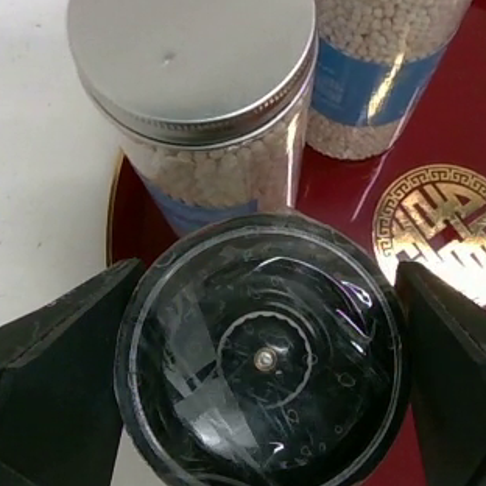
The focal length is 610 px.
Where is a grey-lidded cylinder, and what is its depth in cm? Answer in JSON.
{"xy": [195, 42], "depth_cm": 13.7}
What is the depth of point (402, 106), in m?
0.242
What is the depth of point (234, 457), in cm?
12.2
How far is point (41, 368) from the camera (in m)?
0.090
